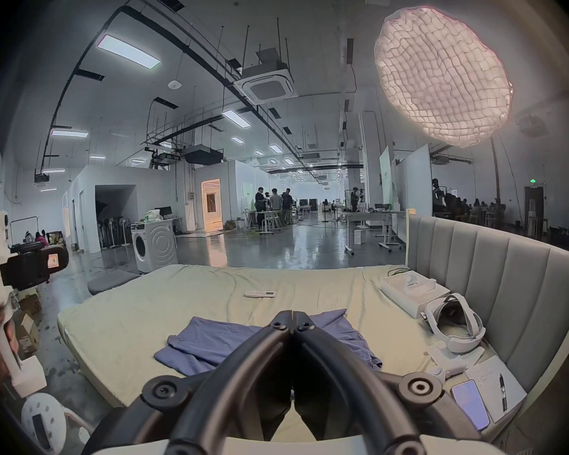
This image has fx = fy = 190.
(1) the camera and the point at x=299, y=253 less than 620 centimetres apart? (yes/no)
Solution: yes
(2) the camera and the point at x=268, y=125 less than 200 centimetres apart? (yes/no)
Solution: no
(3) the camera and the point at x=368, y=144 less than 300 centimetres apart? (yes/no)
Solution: no
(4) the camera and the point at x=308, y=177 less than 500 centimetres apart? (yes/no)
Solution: no
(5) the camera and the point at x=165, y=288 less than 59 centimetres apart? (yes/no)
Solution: no
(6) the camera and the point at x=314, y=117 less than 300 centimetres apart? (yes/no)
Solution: no
